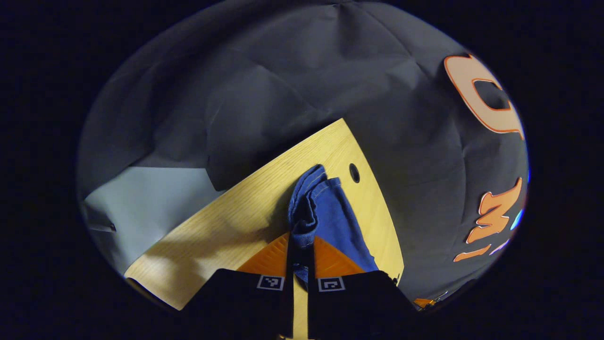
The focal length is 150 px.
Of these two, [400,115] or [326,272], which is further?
[400,115]

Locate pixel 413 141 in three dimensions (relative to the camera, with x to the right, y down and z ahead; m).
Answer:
(0.304, -0.098, 0.322)

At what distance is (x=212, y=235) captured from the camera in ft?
0.340

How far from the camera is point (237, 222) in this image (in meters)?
0.125

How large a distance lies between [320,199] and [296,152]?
0.084 meters

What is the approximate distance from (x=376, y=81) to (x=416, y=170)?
0.974ft

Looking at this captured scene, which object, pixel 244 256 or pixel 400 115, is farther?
pixel 400 115

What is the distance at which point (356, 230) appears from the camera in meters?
0.228

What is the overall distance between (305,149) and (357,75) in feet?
0.908

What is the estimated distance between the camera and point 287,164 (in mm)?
196

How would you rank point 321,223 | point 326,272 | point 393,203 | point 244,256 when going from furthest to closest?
point 393,203, point 321,223, point 244,256, point 326,272

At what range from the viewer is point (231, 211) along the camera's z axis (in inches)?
4.94

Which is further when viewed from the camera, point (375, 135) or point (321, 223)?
point (375, 135)

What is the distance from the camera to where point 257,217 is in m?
0.141

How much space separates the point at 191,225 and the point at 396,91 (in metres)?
0.478

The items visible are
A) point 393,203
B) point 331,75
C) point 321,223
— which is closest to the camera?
point 321,223

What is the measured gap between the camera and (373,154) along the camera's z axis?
42.7 cm

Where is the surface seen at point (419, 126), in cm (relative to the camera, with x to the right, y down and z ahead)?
(31.0, -13.8, 29.0)

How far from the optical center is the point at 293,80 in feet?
1.128

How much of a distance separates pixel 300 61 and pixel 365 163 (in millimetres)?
385

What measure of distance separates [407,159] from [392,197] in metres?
0.160

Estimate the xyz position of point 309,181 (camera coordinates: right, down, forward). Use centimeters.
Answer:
(1.1, 1.3, 20.4)

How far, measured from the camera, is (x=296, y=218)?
0.162 metres
